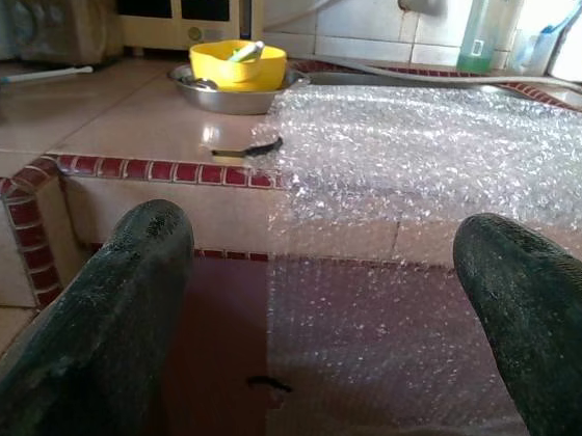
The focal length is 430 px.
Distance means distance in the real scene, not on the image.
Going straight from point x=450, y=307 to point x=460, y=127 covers 16.5 centimeters.
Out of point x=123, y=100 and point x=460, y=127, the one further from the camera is point x=123, y=100.
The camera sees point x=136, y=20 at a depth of 62.5 centimeters.
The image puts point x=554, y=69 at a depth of 78.5 centimeters.
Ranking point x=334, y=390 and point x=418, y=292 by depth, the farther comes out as point x=334, y=390.
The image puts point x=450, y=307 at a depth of 38.0 centimeters.
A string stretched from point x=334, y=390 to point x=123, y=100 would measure 42.3 centimeters.
